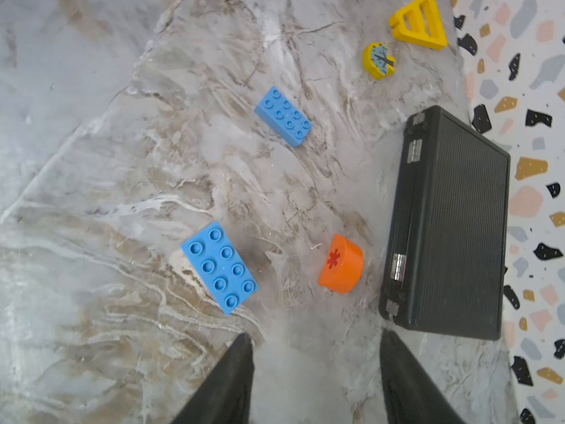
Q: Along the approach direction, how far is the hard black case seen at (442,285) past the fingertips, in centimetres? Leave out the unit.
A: 21.4
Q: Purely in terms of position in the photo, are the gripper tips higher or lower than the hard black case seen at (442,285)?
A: lower
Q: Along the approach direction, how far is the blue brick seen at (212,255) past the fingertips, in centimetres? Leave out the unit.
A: 10.4
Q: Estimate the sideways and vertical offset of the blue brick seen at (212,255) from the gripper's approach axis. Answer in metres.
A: 0.085 to the left and 0.046 down
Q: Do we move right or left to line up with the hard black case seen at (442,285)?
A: right
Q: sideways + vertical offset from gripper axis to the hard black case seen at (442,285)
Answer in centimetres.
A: 16.6 to the right and 18.0 down
